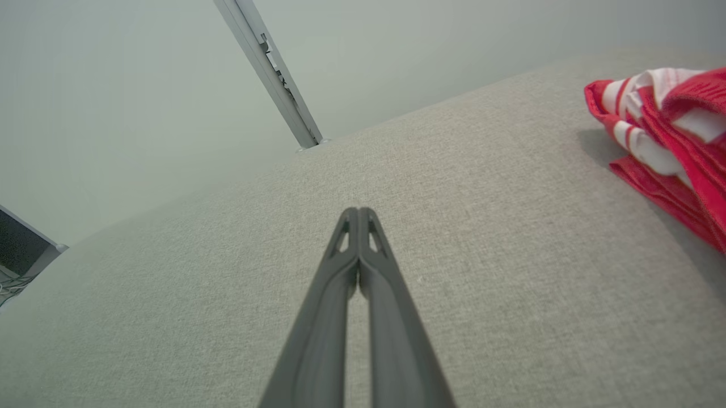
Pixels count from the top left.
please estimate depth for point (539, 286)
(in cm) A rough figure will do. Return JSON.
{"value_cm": 15}
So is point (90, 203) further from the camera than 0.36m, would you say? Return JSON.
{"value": true}
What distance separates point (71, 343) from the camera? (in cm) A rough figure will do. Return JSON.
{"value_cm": 26}
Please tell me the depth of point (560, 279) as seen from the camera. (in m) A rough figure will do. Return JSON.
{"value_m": 0.15}
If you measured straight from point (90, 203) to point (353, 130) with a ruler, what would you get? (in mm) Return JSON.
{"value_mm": 814}
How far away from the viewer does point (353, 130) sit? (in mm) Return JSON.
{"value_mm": 684}
